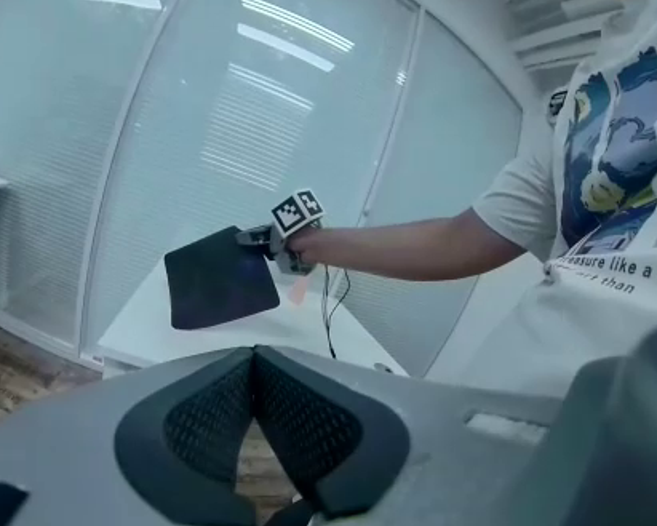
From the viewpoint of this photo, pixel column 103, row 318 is 84cm away.
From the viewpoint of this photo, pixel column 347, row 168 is 113cm away.
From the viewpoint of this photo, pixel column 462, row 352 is 188cm away.
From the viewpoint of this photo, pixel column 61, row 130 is 50cm away.
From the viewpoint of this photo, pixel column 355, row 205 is 121cm away.
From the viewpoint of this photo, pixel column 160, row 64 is 60cm away.
